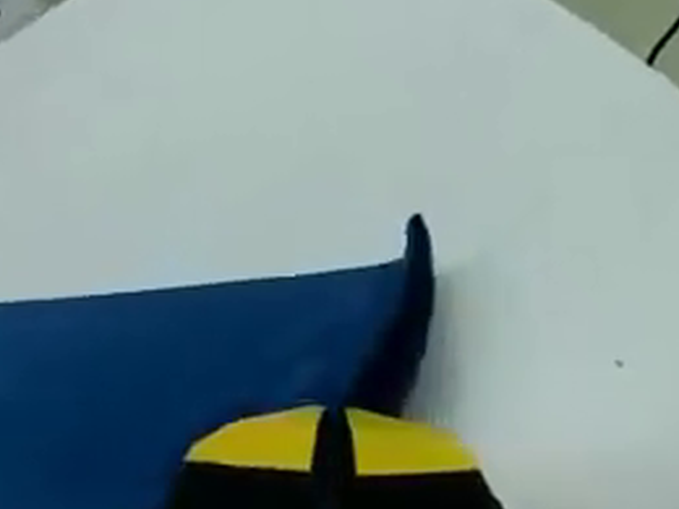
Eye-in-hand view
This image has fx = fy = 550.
**Question:** What's the depth of point (x=9, y=24) in this frame? A rough figure will do.
**Answer:** 179 centimeters

**Question:** What's the depth of point (x=283, y=24) in this frame? A rough figure will do.
**Answer:** 41 centimeters

**Question:** What's the depth of point (x=48, y=416) in this frame? A rough figure will do.
**Answer:** 23 centimeters

**Question:** What's the depth of point (x=377, y=225) in this frame? A rough figure will do.
**Answer:** 23 centimeters

**Question:** What's the depth of point (x=116, y=387) in this frame? A rough figure will do.
**Answer:** 23 centimeters

**Question:** What's the depth of point (x=615, y=450) in this frame? A rough figure will do.
**Answer:** 14 centimeters

**Question:** What distance separates point (x=489, y=379) from the camera? A rough figure will do.
**Answer:** 17 centimeters

**Question:** Straight-line distance, point (x=283, y=24) to point (x=116, y=387)? A rough figure will do.
**Answer:** 31 centimeters

